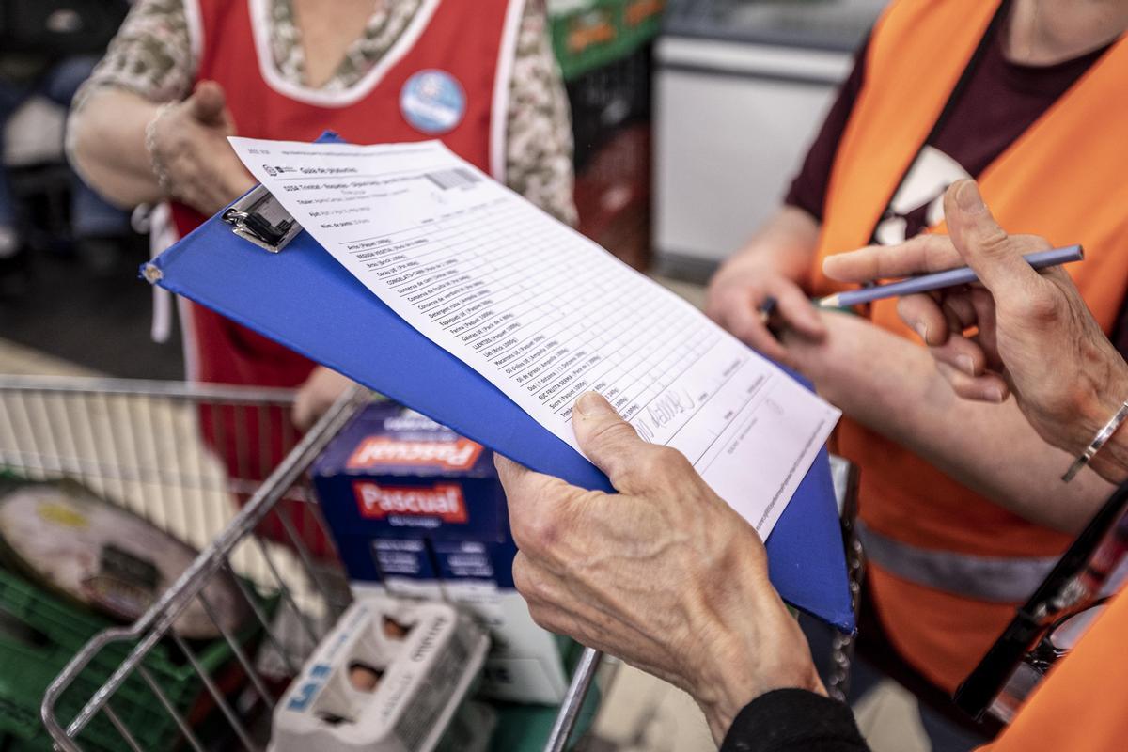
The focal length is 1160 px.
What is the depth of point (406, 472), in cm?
59.2
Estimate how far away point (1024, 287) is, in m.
0.527
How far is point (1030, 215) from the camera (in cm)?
64.5
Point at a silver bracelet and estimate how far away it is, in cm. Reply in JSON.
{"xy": [152, 148], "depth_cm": 69.6}
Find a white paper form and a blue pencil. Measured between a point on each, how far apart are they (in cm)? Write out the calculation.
White paper form: pixel (547, 310), depth: about 52.7 cm
Blue pencil: pixel (941, 280), depth: about 57.6 cm
Offset in the image plane: about 19.5 cm
Depth offset = 57.6 - 52.7 = 4.9 cm
Straight-line distance = sqrt(offset in the image plane^2 + depth offset^2) = sqrt(19.5^2 + 4.9^2) = 20.1 cm
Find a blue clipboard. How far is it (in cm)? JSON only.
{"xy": [447, 386], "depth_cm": 47.2}
